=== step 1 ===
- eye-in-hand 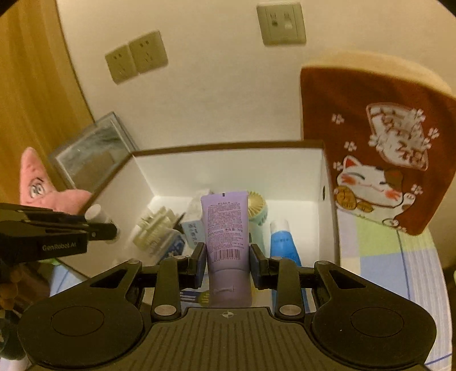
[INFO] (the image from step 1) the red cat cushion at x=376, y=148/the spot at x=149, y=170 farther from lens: spot at x=149, y=170
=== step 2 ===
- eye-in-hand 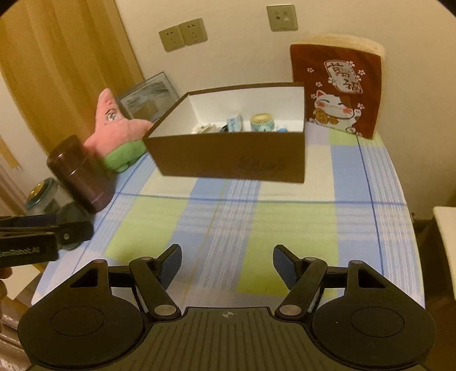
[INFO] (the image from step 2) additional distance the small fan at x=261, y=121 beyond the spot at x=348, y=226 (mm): 201
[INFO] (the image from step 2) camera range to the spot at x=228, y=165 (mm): 420
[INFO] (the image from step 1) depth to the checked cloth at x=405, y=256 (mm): 223
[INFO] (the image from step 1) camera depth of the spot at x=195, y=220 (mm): 256
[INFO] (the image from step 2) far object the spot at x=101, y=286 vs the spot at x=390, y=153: spot at x=390, y=153
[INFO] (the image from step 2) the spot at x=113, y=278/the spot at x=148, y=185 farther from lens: spot at x=148, y=185
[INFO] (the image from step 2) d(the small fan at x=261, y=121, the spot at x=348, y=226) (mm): 335
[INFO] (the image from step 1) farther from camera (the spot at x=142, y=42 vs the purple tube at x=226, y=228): spot at x=142, y=42
